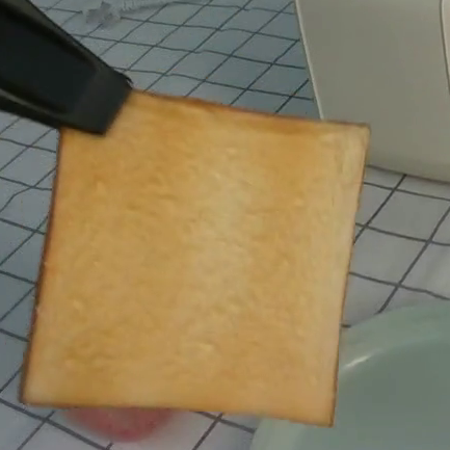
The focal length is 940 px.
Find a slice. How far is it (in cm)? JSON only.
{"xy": [197, 249], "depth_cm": 35.0}
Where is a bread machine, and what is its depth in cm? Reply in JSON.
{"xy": [447, 44], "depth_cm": 53.0}
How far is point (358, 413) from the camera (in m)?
0.493
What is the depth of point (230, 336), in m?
0.350
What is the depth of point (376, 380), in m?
0.507
